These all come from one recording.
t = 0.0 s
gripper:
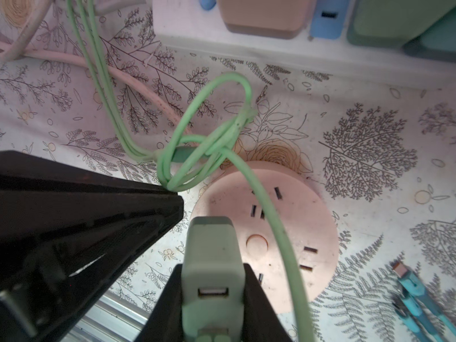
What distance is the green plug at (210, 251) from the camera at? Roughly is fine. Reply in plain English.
Looks like 0.08 m.
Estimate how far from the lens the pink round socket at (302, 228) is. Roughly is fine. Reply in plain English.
Looks like 0.13 m.
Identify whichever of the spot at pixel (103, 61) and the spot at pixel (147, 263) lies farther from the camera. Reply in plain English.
That's the spot at pixel (147, 263).
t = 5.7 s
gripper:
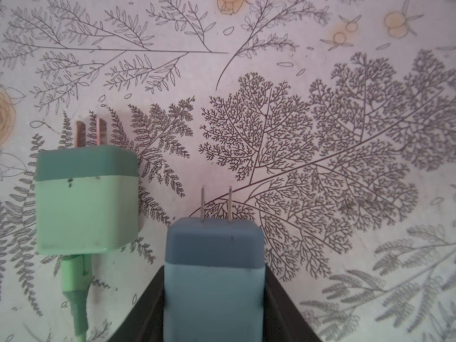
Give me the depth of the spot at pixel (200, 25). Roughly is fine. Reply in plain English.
I'd say 0.12 m.
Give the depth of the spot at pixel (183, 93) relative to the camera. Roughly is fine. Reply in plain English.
Estimated at 0.11 m.
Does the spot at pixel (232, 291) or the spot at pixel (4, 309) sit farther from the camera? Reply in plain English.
The spot at pixel (4, 309) sits farther back.
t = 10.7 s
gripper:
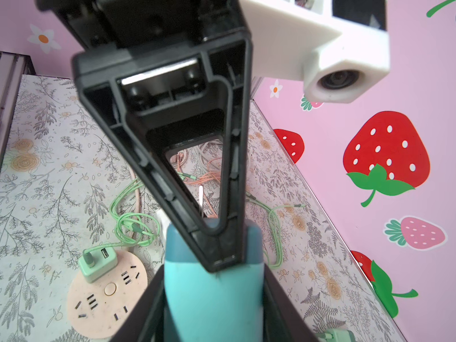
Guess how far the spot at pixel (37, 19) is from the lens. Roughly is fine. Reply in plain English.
The spot at pixel (37, 19) sits about 0.41 m away.
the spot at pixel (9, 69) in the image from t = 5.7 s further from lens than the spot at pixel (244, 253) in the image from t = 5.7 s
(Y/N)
Y.
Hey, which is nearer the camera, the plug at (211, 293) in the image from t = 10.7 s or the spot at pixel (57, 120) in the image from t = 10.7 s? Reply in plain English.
The closer one is the plug at (211, 293) in the image from t = 10.7 s.
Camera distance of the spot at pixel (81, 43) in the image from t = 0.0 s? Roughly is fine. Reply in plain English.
0.15 m, roughly.
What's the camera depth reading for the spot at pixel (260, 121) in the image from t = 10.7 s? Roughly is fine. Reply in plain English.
The spot at pixel (260, 121) in the image from t = 10.7 s sits about 0.74 m away.
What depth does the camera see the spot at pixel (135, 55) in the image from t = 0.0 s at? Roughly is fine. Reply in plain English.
Roughly 0.15 m.
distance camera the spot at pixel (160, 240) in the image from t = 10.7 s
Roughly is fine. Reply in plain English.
Roughly 0.35 m.
